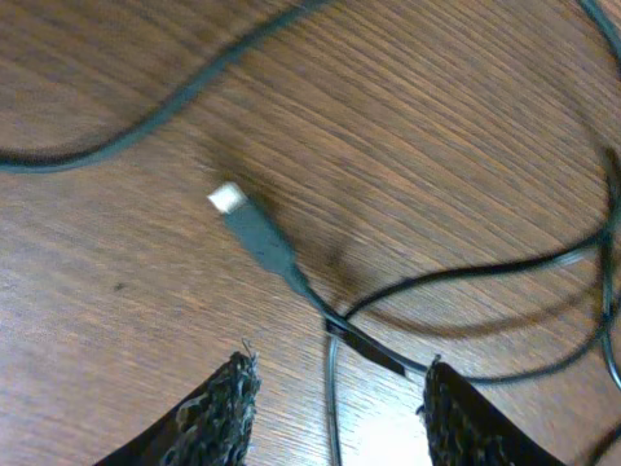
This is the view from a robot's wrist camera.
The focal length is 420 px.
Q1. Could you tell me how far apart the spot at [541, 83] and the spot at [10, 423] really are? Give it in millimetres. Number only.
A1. 223

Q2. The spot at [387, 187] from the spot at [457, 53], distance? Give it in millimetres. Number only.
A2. 51

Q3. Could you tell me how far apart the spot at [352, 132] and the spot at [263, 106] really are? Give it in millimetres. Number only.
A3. 31

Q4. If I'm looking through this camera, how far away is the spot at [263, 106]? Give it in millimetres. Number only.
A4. 139

